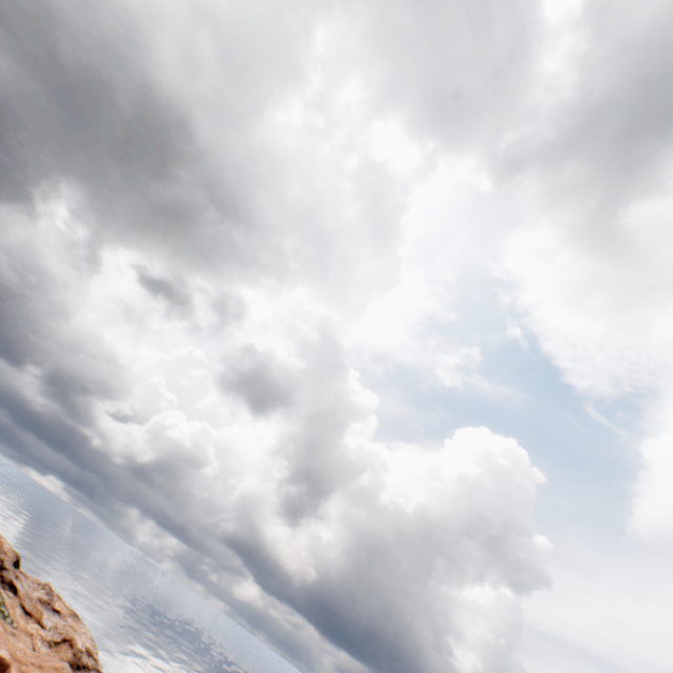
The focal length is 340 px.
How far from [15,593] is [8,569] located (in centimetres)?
266

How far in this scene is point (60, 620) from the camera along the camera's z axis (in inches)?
1581

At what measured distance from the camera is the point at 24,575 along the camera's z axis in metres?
39.3

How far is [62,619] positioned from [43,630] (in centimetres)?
401

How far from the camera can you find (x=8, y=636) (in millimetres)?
31688

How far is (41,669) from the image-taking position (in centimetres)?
3031

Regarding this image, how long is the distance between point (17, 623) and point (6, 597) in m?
2.84

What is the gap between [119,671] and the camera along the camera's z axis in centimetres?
7469

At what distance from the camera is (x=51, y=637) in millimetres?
37375

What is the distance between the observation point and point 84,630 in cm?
4272

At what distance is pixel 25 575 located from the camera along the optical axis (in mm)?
39500

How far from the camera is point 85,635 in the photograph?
1650 inches

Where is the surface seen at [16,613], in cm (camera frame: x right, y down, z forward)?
(-3360, 2908, 3531)

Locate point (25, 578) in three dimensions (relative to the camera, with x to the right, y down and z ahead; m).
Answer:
(-36.30, 28.32, 39.31)

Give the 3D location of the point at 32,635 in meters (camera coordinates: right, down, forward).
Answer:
(-31.47, 30.92, 34.78)
